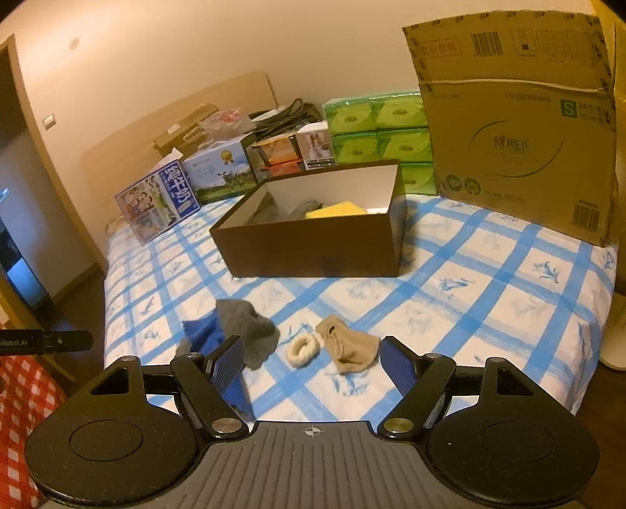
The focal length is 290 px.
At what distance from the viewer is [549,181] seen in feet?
1.212

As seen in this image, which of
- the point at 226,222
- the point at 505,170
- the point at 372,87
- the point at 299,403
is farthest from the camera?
the point at 372,87

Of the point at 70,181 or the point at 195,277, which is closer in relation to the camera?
the point at 195,277

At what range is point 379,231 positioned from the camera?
1.373 ft

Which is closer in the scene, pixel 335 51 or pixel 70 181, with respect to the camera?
pixel 335 51

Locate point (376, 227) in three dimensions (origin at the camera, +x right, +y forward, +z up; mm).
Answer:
(93, 415, 62)

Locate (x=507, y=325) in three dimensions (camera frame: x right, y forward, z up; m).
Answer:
(0.256, 0.318, -0.072)

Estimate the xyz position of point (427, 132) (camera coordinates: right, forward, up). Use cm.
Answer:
(25.5, 56.4, 30.4)

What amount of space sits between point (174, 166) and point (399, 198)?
0.851 m

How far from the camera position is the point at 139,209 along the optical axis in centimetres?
92.3

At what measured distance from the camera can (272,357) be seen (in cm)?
40.6

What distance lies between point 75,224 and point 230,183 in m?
1.266

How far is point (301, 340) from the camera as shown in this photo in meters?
0.400

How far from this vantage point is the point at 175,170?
0.969 m

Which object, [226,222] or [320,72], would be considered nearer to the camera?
[226,222]

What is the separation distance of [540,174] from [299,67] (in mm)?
1556

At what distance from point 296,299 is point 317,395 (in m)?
0.189

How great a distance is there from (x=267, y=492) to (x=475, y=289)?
1.402ft

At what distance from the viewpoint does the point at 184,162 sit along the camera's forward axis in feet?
3.288

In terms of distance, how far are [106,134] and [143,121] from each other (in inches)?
9.93

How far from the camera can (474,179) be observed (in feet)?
1.711

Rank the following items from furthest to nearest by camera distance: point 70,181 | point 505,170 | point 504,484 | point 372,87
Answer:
1. point 70,181
2. point 372,87
3. point 505,170
4. point 504,484

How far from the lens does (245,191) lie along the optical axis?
1032mm
